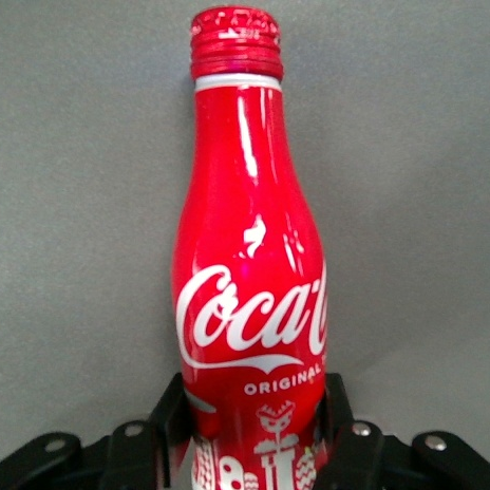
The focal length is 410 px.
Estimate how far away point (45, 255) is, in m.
0.148
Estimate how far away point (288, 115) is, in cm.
15.4
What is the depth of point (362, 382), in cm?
18.0
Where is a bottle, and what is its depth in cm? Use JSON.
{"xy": [248, 264], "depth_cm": 10.7}
